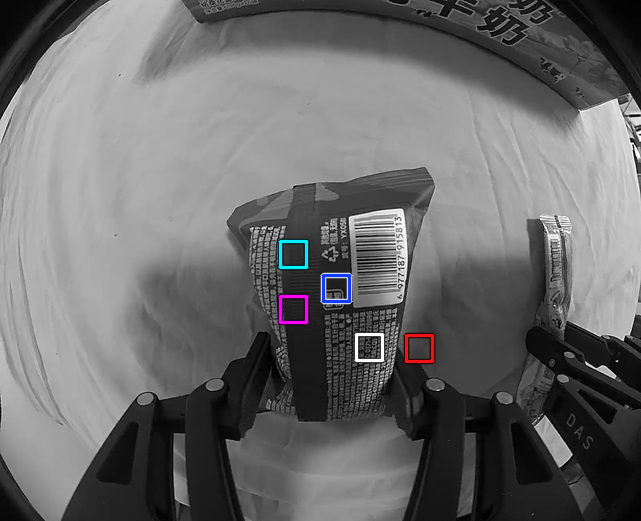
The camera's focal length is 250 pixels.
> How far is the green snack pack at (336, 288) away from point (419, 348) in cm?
about 5.9 cm
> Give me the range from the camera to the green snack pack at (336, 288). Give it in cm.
about 7.8 cm
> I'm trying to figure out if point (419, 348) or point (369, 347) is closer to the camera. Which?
point (369, 347)
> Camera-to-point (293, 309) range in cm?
about 8.0 cm
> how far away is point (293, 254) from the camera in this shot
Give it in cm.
about 7.8 cm
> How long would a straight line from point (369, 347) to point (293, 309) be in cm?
about 3.0 cm
